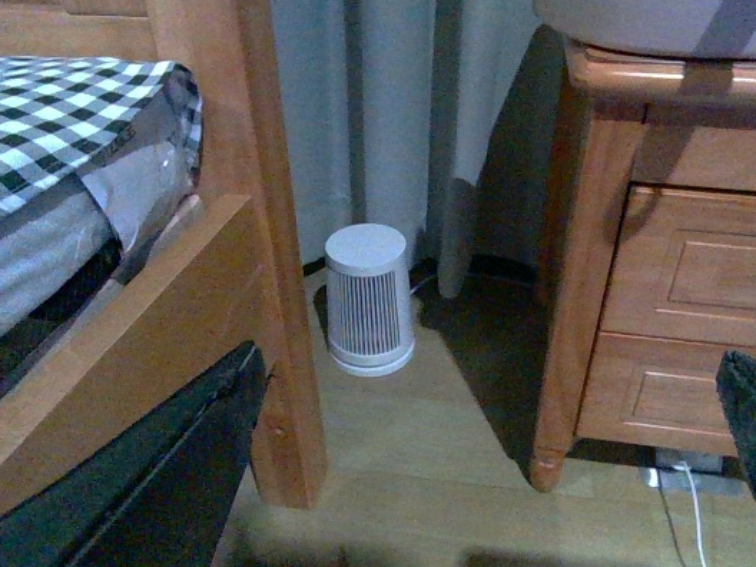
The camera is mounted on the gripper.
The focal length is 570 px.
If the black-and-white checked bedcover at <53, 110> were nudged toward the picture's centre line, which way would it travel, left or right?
Right.

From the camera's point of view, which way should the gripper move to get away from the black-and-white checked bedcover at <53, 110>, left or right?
Right.

